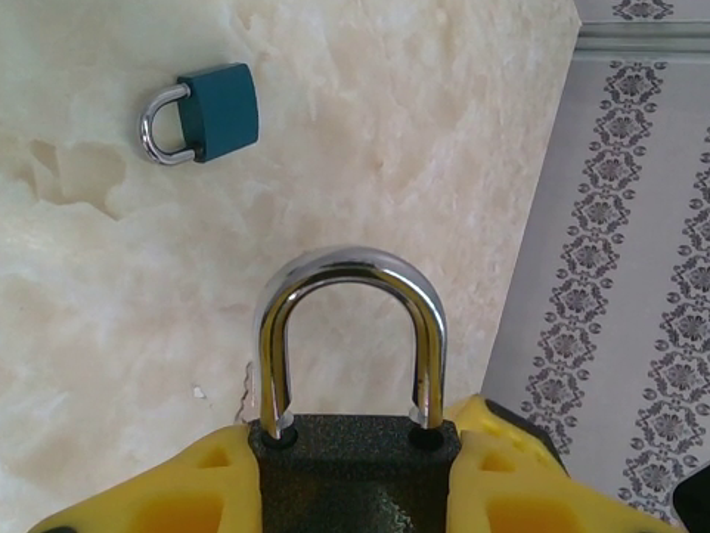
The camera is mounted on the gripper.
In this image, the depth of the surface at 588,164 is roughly 0.779 metres.
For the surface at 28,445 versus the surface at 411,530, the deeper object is the surface at 28,445.
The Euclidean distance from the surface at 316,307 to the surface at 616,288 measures 0.504 metres.
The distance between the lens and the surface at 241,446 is 0.086 metres.
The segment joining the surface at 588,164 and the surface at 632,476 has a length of 0.395 metres.
